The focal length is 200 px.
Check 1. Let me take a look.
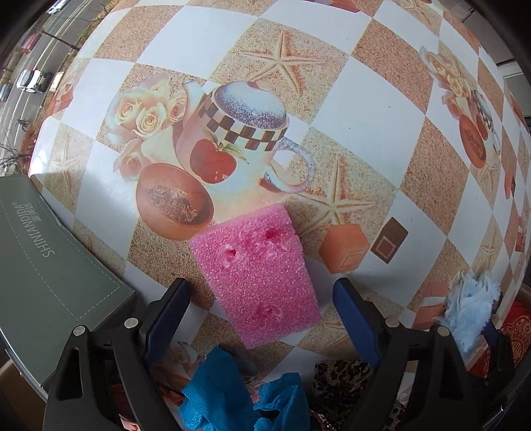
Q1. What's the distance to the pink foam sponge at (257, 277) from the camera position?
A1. Around 0.094 m.

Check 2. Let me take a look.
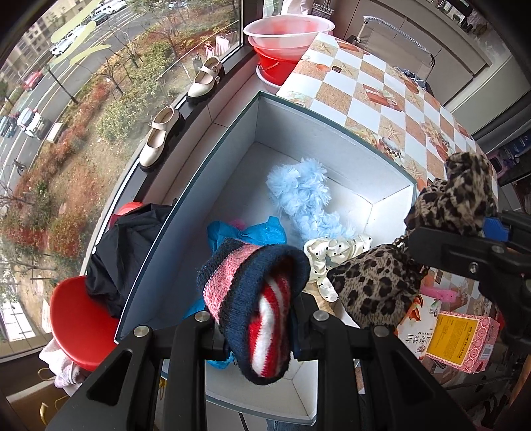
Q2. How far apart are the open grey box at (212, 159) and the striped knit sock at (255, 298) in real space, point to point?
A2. Around 0.139 m.

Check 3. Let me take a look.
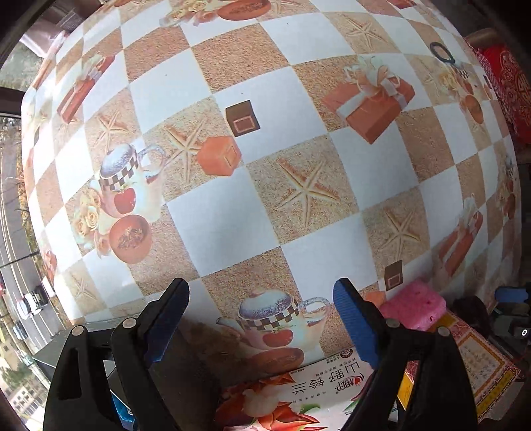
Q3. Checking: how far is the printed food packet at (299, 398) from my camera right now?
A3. Around 0.137 m.

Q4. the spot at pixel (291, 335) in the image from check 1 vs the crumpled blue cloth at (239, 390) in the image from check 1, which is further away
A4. The spot at pixel (291, 335) in the image from check 1.

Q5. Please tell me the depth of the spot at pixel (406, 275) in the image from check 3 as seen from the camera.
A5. Around 0.145 m.

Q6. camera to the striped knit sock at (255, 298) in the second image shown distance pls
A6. Around 0.068 m.

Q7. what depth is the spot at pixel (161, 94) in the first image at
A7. Around 0.095 m.

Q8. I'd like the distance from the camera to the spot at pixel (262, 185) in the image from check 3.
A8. Around 0.139 m.

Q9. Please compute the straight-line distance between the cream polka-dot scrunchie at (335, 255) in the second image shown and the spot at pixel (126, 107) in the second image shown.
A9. Around 2.178 m.

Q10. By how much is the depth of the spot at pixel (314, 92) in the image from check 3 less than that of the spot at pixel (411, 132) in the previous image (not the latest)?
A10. 0.184 m.

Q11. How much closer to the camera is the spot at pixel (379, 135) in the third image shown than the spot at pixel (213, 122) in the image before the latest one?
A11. 0.757 m.

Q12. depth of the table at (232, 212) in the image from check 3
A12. Around 0.143 m.

